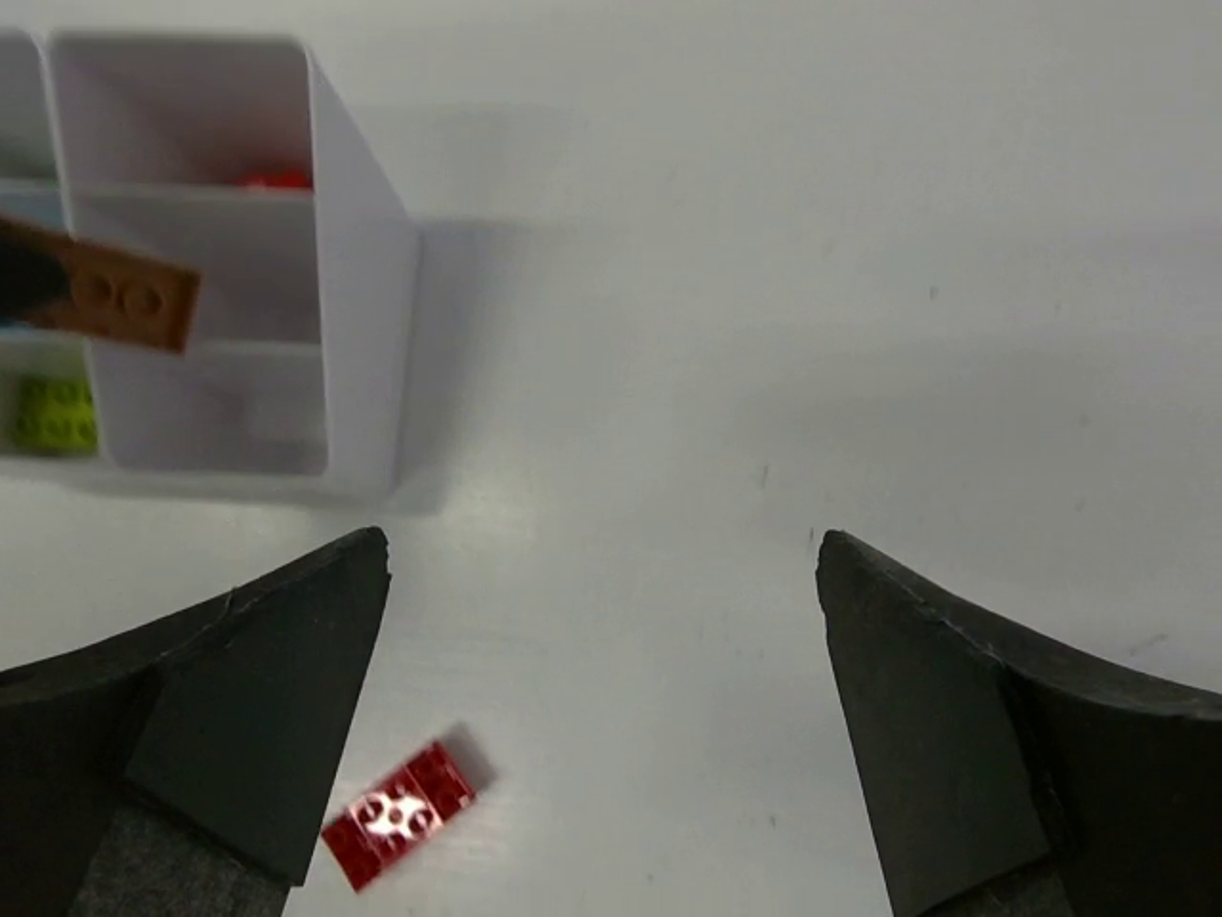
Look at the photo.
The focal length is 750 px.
To grasp the red lego at pixel (405, 810), what opening width is needed?
(a) 4 millimeters (b) 7 millimeters (c) 30 millimeters (d) 15 millimeters

(c)

What is the maximum extent of the red lego at pixel (405, 810)?
(a) 37 millimeters (b) 110 millimeters (c) 64 millimeters

(c)

Along the viewing direction, how far away is the red lego at pixel (405, 810)?
(a) 544 millimeters (b) 317 millimeters (c) 185 millimeters

(b)

